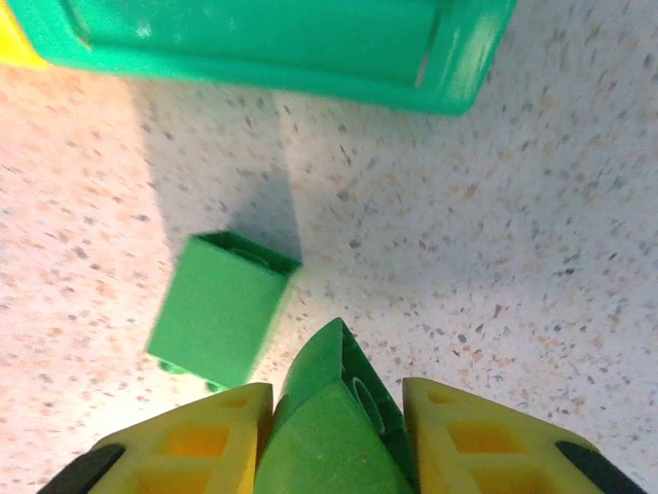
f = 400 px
How wide do my fingers need to spread to hold the green square plastic brick near (227, 290)?
3.1 cm
How long do you think the green square plastic brick near (227, 290) is?
4.9 cm
I'd like to know the distance between the green square plastic brick near (227, 290) and the green lego near (339, 439).
6.0 cm
Tell me how far into the scene the green lego near (339, 439) sits, measured from the camera.
6.8 cm
